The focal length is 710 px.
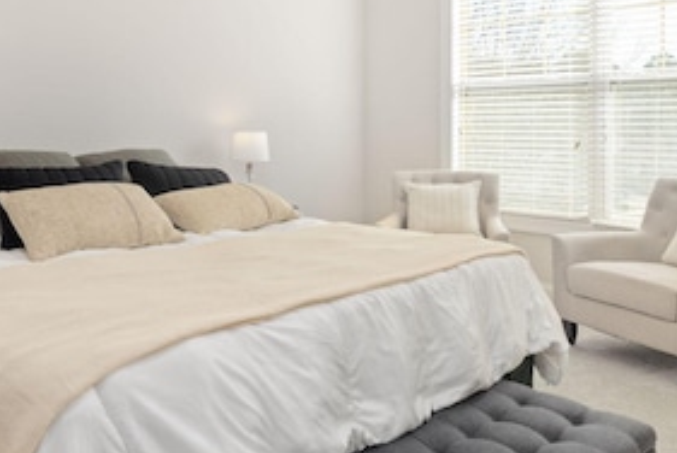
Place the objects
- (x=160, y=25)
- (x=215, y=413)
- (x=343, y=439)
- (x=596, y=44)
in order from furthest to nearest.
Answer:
(x=596, y=44), (x=160, y=25), (x=343, y=439), (x=215, y=413)

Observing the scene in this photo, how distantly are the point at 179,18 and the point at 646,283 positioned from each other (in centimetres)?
276

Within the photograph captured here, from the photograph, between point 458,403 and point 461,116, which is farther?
point 461,116

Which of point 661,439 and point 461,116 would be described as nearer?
point 661,439

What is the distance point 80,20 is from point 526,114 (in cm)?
302

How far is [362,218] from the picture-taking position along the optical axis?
5767 mm

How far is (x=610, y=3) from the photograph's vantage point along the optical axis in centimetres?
466

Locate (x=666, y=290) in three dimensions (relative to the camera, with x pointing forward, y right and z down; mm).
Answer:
(3566, 1392, 263)

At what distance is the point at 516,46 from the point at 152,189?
2.93 meters

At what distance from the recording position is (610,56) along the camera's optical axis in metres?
4.72

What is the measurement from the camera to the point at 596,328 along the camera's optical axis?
155 inches

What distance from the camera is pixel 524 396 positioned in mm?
2219

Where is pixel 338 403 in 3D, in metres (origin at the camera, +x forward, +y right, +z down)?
(1.70, -0.02, 0.40)

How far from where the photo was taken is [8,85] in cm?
321

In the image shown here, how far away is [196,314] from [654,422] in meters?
2.21

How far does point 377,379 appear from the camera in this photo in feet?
6.03

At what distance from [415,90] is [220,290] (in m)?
3.84

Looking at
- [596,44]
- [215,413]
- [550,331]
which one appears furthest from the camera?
[596,44]

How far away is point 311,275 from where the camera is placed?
209 centimetres

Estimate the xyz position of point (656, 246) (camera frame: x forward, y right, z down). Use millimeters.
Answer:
(4233, 1617, 85)

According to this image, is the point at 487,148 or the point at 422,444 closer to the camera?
the point at 422,444

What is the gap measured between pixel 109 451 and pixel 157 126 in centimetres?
300

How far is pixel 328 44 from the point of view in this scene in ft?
17.3
